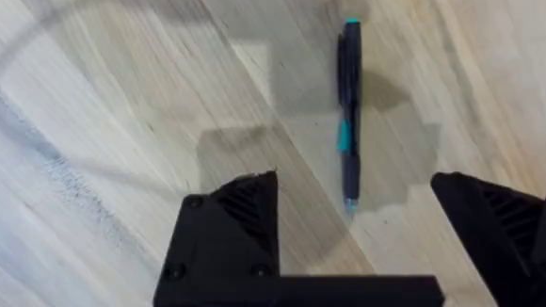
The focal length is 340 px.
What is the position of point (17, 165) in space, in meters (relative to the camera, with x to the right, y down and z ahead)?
(-0.174, 0.008, 0.236)

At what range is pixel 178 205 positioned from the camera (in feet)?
0.84

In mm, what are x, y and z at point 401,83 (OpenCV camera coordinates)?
(95, -52, 251)

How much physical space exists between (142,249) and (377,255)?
0.19m

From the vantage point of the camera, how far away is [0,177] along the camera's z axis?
237 millimetres

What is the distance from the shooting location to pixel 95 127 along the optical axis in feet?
0.77

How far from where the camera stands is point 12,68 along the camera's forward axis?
8.65 inches

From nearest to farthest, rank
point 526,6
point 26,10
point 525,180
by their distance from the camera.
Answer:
1. point 26,10
2. point 526,6
3. point 525,180

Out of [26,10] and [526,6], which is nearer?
[26,10]

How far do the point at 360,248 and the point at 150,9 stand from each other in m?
0.24

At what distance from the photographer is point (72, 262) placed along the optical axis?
261 mm

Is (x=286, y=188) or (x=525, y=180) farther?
(x=525, y=180)

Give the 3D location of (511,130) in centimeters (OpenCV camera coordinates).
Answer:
(19.2, -1.8, 27.2)

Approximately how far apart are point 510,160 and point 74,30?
337 millimetres

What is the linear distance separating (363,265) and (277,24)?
0.21m

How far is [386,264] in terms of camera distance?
11.57 inches

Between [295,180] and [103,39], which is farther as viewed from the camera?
[295,180]

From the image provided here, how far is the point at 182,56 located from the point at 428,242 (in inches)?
9.78

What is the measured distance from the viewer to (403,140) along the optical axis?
0.26 metres

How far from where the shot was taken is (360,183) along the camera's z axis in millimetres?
265

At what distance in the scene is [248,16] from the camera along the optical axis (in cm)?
22.7

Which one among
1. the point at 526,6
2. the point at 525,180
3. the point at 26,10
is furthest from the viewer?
the point at 525,180

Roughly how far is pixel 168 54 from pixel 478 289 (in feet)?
1.10
